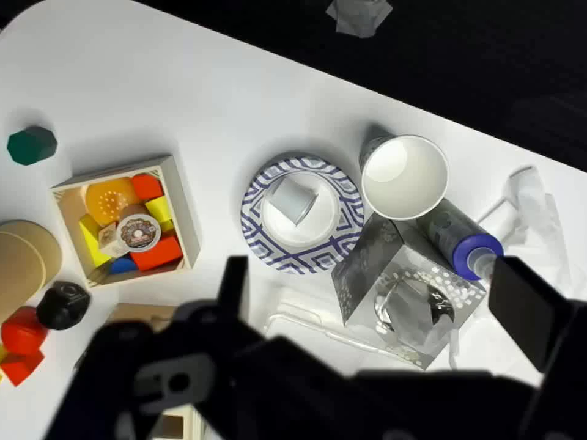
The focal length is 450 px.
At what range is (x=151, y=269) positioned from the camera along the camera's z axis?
55.7 centimetres

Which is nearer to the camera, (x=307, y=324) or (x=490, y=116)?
(x=307, y=324)

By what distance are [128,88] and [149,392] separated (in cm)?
48.1

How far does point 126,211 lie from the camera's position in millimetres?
530

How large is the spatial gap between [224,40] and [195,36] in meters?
0.03

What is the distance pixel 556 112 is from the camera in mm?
1297

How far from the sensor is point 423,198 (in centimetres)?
51.3

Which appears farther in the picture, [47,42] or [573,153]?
[573,153]

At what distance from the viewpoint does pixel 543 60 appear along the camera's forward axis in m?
1.25

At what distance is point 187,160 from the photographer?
0.56 metres

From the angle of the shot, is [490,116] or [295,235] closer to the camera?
[295,235]

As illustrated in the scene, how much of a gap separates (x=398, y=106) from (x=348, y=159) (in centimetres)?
8.7

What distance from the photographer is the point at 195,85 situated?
1.727 feet

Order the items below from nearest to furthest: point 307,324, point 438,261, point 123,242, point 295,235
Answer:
point 438,261 < point 123,242 < point 295,235 < point 307,324

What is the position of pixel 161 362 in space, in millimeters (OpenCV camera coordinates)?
(-32, 35, 108)

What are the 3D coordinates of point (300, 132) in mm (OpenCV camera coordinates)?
(8, -108, 552)

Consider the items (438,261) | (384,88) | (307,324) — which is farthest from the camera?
(384,88)

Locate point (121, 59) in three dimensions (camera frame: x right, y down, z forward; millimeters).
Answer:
(-197, -183, 509)

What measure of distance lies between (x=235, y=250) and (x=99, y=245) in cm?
16.8

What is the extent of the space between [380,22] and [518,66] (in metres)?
0.41

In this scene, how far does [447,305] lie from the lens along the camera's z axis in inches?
18.35

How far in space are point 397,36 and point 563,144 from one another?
0.59m

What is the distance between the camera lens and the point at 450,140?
56.2 centimetres
